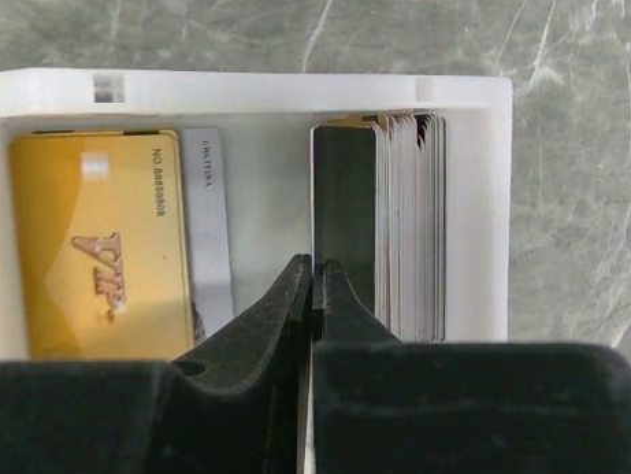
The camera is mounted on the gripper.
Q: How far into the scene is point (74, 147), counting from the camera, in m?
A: 0.185 m, roughly.
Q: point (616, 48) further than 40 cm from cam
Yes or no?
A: no
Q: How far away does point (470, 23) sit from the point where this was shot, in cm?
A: 25.3 cm from the camera.
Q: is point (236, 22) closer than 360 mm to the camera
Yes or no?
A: yes
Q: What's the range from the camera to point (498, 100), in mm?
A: 171 mm, roughly.
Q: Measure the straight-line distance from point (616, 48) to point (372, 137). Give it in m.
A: My estimate is 0.203 m.
